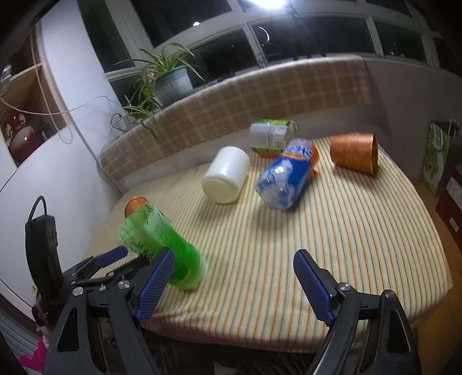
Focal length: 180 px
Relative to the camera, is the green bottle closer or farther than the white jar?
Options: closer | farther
closer
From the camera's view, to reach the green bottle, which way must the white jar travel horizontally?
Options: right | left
left
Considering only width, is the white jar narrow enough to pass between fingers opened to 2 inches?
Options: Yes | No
No
